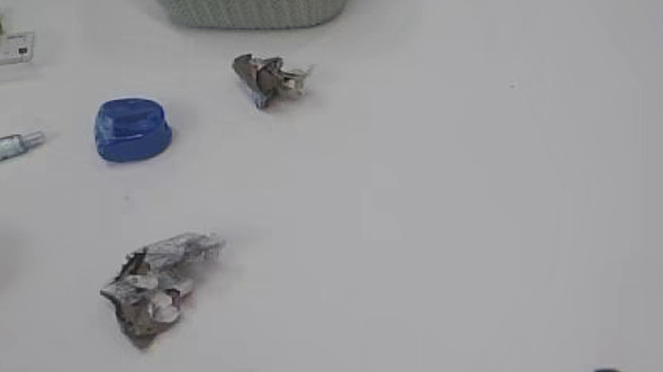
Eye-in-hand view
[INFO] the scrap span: 57 millimeters.
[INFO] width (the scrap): 33 millimeters.
